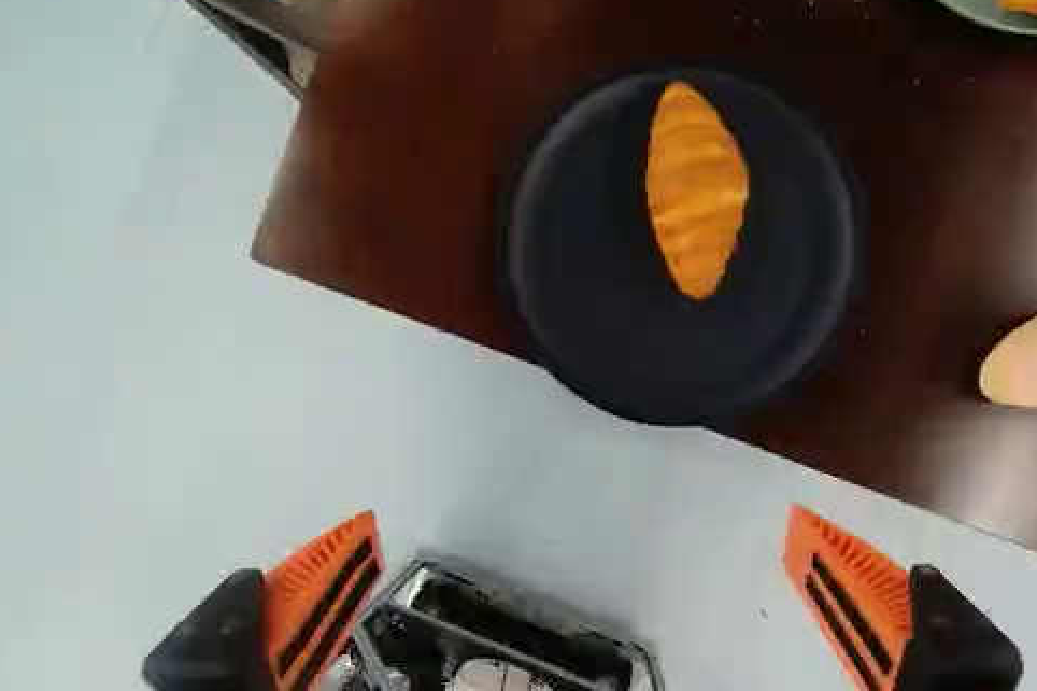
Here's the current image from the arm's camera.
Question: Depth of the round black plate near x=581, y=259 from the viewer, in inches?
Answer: Close to 14.5 in.

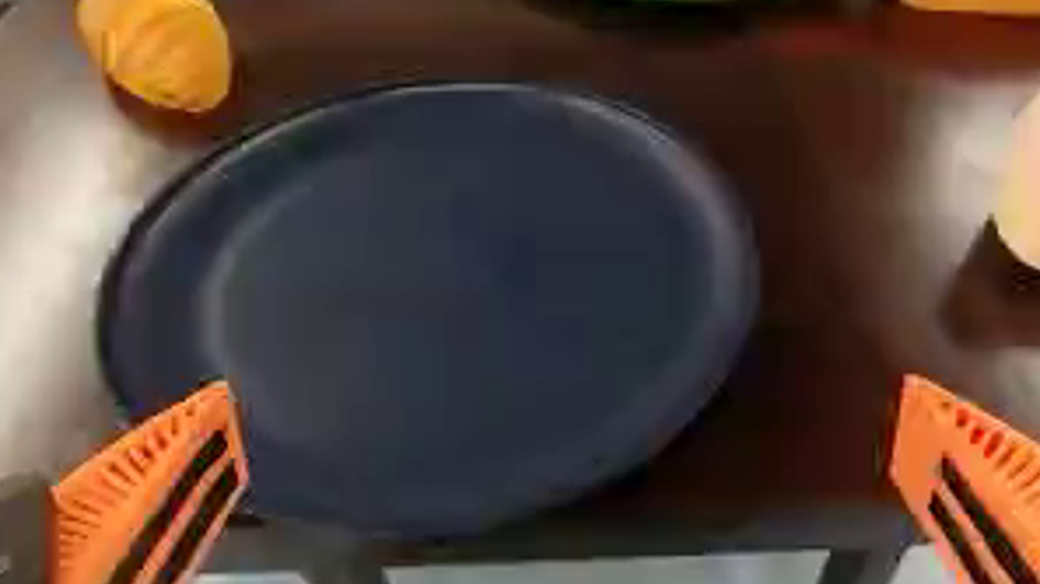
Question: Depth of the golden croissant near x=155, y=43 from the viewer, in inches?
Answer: Close to 16.9 in.

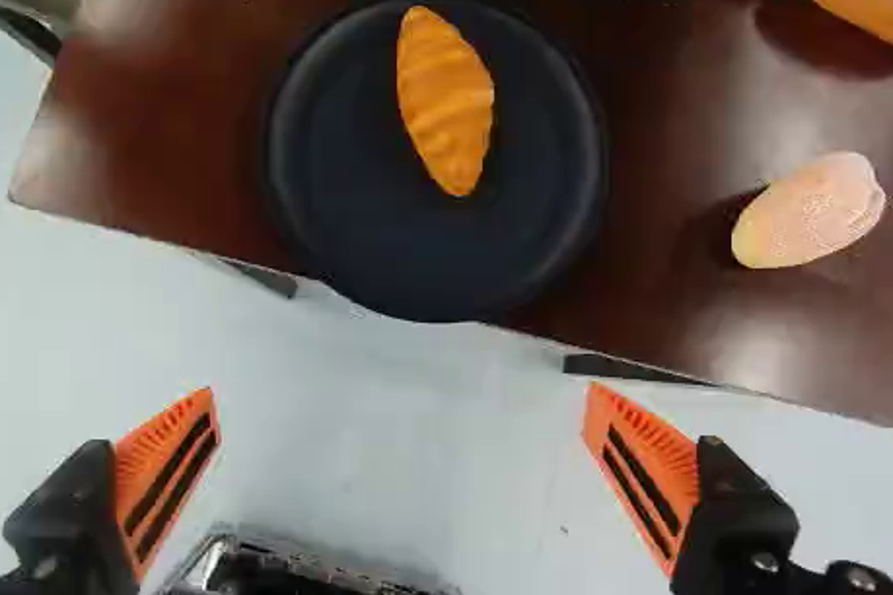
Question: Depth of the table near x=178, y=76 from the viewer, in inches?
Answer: Close to 13.7 in.

